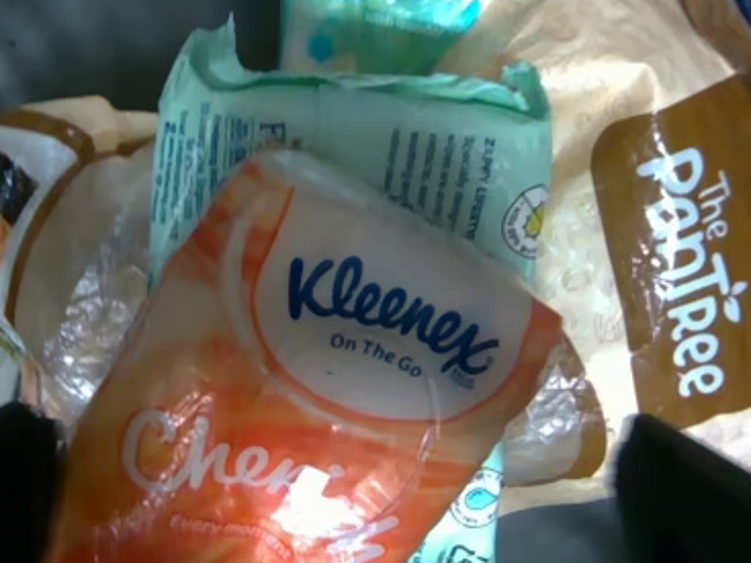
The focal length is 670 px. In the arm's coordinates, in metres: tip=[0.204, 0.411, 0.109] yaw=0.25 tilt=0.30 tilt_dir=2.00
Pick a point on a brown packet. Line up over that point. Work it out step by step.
Brown packet: at (707, 277)
Spot straight below the gripper: (323, 444)
Offset right in the picture ~ 0.075 m
Offset up in the picture ~ 0.014 m
Picture right, in the arm's axes = (cos(yaw), sin(yaw)) = (cos(0.25), sin(0.25)) = (0.969, 0.247)
Picture up, in the arm's axes = (-sin(yaw), cos(yaw)) = (-0.247, 0.969)
Move = offset right * picture right + offset up * picture up = 0.075 * (0.969, 0.247) + 0.014 * (-0.247, 0.969) = (0.069, 0.032) m
Target = tip + move = (0.204, 0.411) + (0.069, 0.032) = (0.273, 0.443) m
Length of the move = sqrt(0.069**2 + 0.032**2) = 0.076 m
Lined up to begin with (within 0.02 m)? 0.076 >= 0.02, so no
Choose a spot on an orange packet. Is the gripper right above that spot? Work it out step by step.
Orange packet: at (324, 373)
Spot straight below the gripper: (323, 444)
Offset right in the picture ~ 0.001 m
Offset up in the picture ~ 0.016 m
Picture right, in the arm's axes = (cos(yaw), sin(yaw)) = (cos(0.25), sin(0.25)) = (0.969, 0.247)
Picture up, in the arm's axes = (-sin(yaw), cos(yaw)) = (-0.247, 0.969)
Move = offset right * picture right + offset up * picture up = 0.001 * (0.969, 0.247) + 0.016 * (-0.247, 0.969) = (-0.003, 0.016) m
Target = tip + move = (0.204, 0.411) + (-0.003, 0.016) = (0.201, 0.427) m
Length of the move = sqrt((-0.003)**2 + 0.016**2) = 0.016 m
Lined up (within 0.02 m)? 0.016 < 0.02, so yes
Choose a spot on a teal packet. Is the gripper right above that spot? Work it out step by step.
Teal packet: at (438, 136)
Spot straight below the gripper: (323, 444)
Offset right in the picture ~ 0.017 m
Offset up in the picture ~ 0.043 m
Picture right, in the arm's axes = (cos(yaw), sin(yaw)) = (cos(0.25), sin(0.25)) = (0.969, 0.247)
Picture up, in the arm's axes = (-sin(yaw), cos(yaw)) = (-0.247, 0.969)
Move = offset right * picture right + offset up * picture up = 0.017 * (0.969, 0.247) + 0.043 * (-0.247, 0.969) = (0.006, 0.046) m
Target = tip + move = (0.204, 0.411) + (0.006, 0.046) = (0.210, 0.457) m
Length of the move = sqrt(0.006**2 + 0.046**2) = 0.046 m
Lined up (within 0.02 m)? 0.046 >= 0.02, so no
